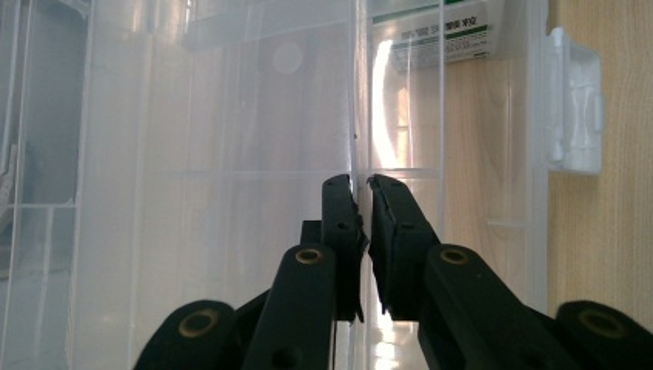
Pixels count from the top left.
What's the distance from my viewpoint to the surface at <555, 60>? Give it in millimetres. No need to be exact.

156

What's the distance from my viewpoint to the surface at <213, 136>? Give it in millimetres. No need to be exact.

249

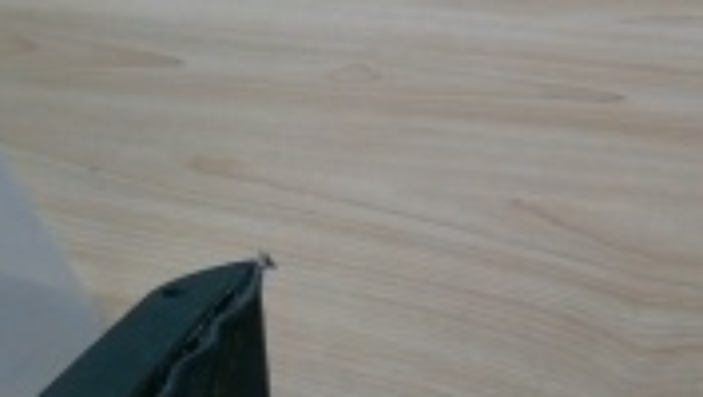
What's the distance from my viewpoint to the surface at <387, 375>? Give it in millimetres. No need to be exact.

235

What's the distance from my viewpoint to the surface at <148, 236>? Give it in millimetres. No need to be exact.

296

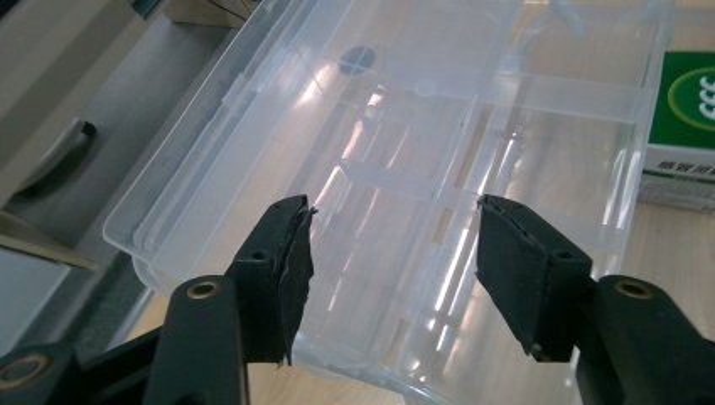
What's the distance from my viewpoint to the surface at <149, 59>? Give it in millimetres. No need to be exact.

1707

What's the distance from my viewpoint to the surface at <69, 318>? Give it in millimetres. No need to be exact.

1180

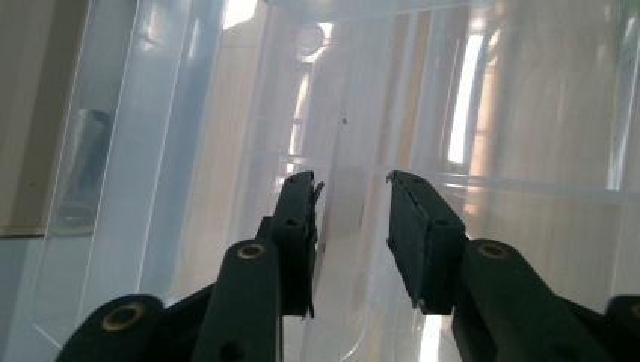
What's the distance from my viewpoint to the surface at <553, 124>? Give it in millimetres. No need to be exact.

227

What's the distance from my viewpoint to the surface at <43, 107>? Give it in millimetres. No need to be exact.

1028

